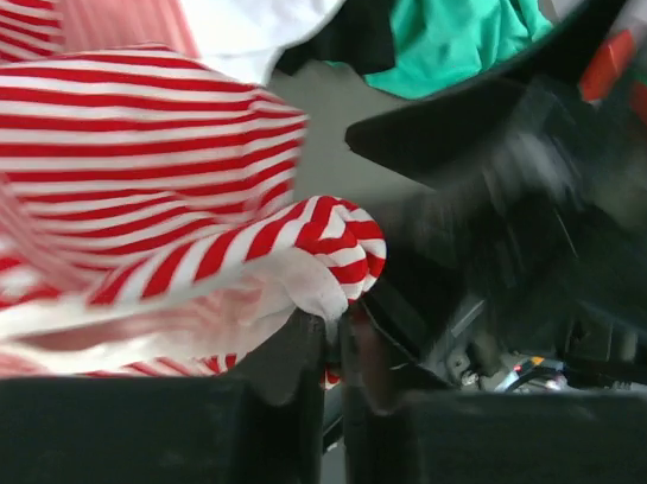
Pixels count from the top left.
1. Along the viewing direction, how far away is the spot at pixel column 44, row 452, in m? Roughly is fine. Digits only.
0.03
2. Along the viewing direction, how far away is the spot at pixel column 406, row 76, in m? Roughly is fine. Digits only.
0.40
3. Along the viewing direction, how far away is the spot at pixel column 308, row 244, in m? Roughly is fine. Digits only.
0.13
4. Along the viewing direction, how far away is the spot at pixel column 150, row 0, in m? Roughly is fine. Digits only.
0.26
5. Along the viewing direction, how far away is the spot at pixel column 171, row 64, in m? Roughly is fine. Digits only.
0.22
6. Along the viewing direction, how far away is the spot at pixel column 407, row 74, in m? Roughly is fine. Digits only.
0.40
